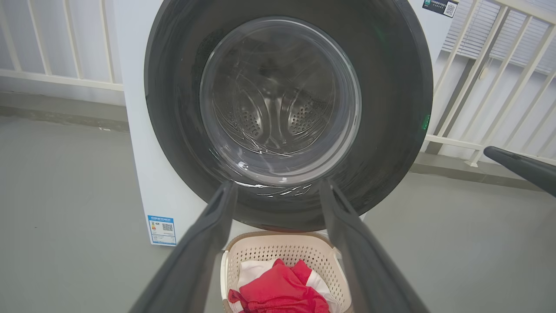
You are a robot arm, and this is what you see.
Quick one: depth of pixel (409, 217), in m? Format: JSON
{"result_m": 0.941}
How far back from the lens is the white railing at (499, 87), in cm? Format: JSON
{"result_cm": 117.8}
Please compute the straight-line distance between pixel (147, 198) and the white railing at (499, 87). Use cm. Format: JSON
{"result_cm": 182.3}
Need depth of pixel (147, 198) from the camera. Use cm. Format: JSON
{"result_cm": 52.2}
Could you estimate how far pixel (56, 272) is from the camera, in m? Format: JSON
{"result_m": 0.500}
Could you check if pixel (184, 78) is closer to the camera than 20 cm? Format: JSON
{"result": false}
